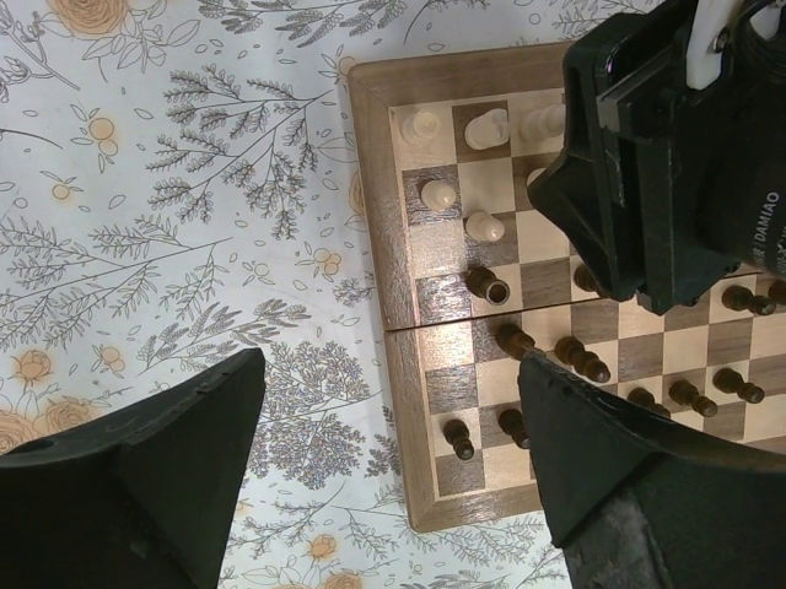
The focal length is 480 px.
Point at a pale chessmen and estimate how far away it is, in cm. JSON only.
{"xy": [486, 131], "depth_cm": 23.9}
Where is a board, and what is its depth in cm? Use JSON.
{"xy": [448, 368], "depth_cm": 28.8}
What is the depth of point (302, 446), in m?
0.318
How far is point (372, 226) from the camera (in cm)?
26.3
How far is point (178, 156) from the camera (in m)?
0.267
